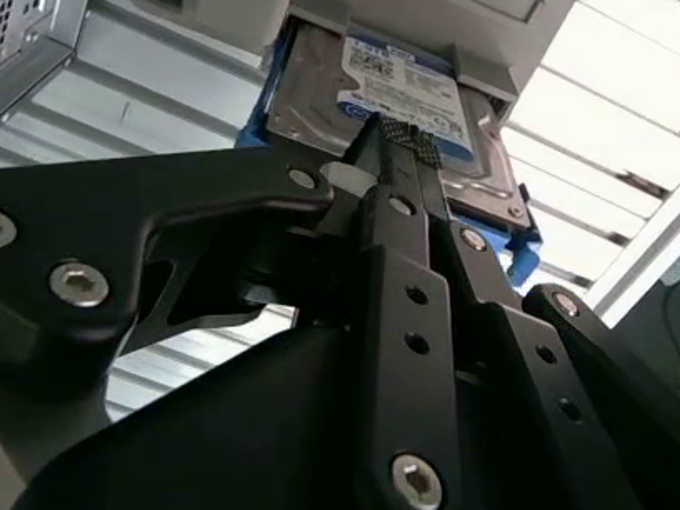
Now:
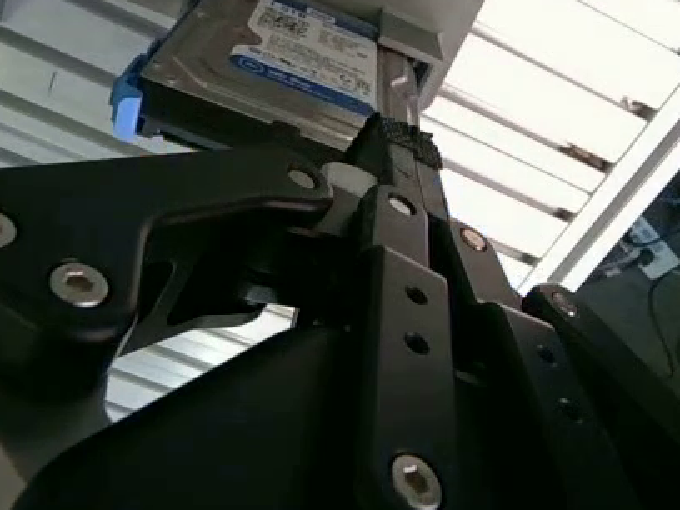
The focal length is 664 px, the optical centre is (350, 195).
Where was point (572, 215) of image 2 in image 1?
[627, 240]
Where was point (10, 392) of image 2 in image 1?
on the gripper
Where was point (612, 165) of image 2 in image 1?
[669, 193]
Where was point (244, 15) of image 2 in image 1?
[335, 58]
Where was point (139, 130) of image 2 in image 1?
hidden
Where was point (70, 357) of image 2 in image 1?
on the gripper
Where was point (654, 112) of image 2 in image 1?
out of view
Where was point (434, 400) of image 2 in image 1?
on the gripper
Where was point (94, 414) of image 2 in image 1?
on the gripper
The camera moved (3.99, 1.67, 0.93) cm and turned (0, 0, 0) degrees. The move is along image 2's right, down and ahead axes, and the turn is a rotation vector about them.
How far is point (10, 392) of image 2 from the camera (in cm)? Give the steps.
Match in image 1: it moves with the camera, so can't triangulate
Depth by eye ~ 6.9 cm
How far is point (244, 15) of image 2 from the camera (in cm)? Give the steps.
Match in image 1: (335, 58)
Lens distortion: small
Corrected for the turn = (335, 58) rotated by (0, 0, 0) degrees = (335, 58)
Parallax in x = 335 - 244 = 91 px
Pixels from centre = 335 - 350 = -15 px
Depth = (focal length * move right - pixels from centre * move ahead) / parallax = (664 * 3.99 - (-15) * 0.93) / 91 = (2649.36 - (-13.95)) / 91 = 2663.31 / 91 = 29.3 cm
